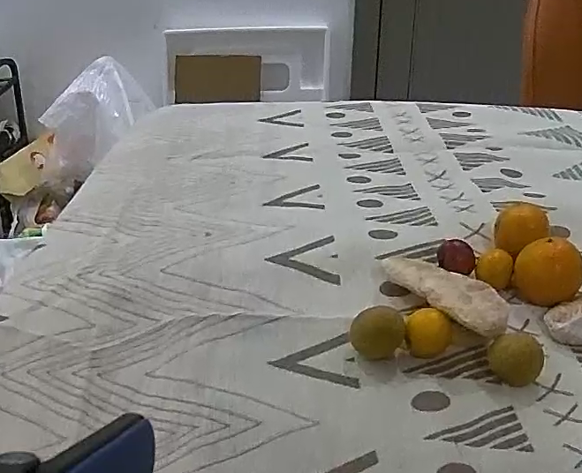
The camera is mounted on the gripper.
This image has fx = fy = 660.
### What is the depth separation between pixel (154, 329) and pixel (222, 222), the farther of the two in cm? Format: JSON
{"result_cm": 10}

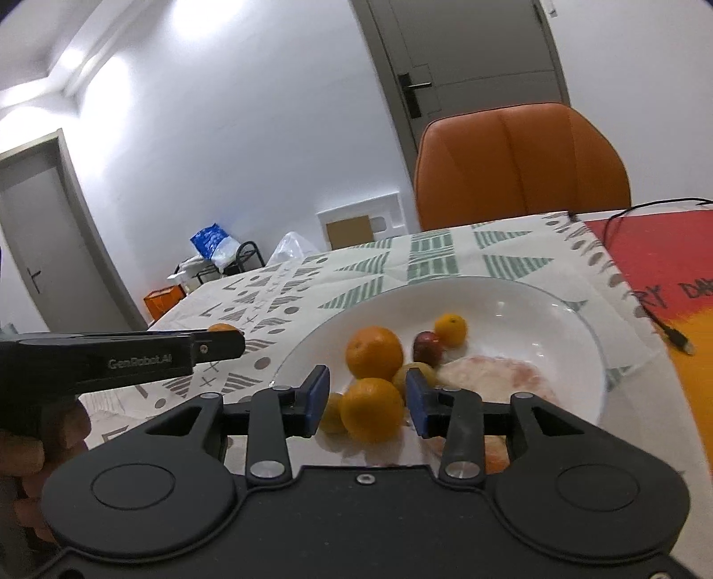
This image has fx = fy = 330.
### What is the depth separation between pixel (605, 174) and pixel (316, 26), the farther of the two in cm? Format: JSON
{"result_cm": 74}

